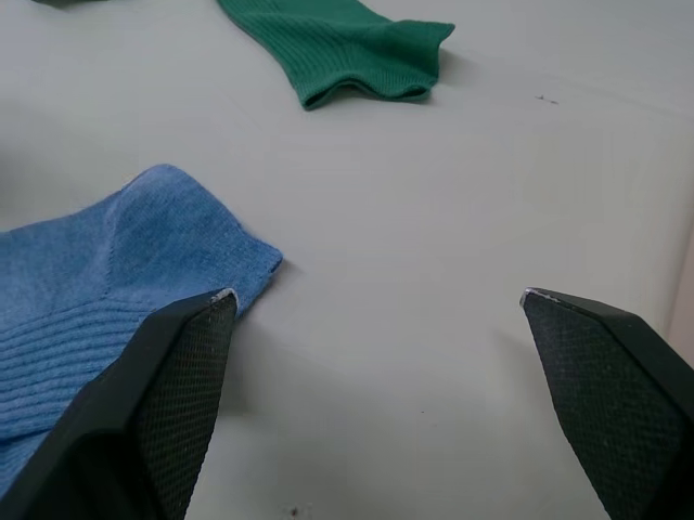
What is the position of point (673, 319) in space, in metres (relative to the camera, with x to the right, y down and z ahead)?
(0.107, 0.020, 0.136)

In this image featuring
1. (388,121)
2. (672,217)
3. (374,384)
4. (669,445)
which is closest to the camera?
(669,445)

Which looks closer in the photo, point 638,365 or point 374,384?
point 638,365

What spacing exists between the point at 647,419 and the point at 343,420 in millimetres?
72

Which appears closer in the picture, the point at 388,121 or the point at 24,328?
the point at 24,328

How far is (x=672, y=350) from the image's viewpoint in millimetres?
66

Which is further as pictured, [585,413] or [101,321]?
[101,321]

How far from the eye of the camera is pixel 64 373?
0.114 m

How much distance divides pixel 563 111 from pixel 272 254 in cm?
16.2

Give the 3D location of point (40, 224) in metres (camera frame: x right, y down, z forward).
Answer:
(-0.108, -0.012, 0.148)

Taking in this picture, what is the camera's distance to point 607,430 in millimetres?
70

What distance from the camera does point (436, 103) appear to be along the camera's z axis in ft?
0.683

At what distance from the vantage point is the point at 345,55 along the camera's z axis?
227 millimetres

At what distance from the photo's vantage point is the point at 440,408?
11.3cm

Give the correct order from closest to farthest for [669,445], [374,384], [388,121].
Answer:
[669,445]
[374,384]
[388,121]

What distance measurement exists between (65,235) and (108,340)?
49mm

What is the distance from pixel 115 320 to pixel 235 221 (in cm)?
4.8

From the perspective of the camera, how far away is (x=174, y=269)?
136mm

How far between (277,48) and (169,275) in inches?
6.36

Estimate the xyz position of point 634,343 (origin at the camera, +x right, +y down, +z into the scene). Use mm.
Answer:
(47, 14, 68)

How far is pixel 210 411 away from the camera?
0.273 feet

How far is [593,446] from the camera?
0.074 meters

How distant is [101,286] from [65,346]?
0.020 m
